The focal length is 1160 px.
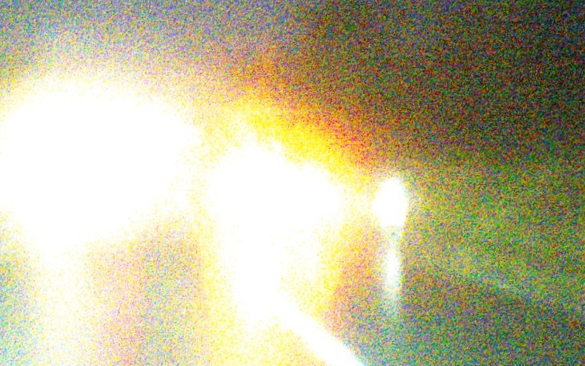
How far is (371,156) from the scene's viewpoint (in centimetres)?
2745

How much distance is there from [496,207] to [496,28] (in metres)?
4.95

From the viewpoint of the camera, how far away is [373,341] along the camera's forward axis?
32.7 ft

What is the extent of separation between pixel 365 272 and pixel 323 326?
16564 millimetres

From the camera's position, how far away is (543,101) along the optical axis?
33503mm

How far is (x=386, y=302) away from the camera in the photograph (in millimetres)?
27382

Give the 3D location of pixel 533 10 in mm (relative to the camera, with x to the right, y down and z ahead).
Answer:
(6310, -4328, 31300)

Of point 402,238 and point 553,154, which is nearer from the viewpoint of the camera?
point 402,238

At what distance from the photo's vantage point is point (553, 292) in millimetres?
15650

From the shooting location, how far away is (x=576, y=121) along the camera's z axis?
3022 cm

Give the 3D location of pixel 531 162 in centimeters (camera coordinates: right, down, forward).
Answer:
(662, -54, 3329)

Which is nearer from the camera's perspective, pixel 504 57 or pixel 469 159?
pixel 504 57

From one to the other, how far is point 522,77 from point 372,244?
8.70 metres

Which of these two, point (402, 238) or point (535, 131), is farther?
point (535, 131)

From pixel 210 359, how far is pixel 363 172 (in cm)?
1890

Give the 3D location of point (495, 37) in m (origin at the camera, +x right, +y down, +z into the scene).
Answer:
(5.65, -3.90, 33.25)

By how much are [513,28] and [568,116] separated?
10.1ft

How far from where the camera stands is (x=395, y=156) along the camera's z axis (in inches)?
1079

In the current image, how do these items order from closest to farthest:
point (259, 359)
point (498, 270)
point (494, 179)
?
point (259, 359) < point (498, 270) < point (494, 179)

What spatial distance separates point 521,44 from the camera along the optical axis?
3194 cm

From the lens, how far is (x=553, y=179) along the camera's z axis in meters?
30.4

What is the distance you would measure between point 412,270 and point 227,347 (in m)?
18.0

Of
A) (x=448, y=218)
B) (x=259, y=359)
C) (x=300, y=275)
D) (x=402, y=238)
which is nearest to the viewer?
(x=259, y=359)
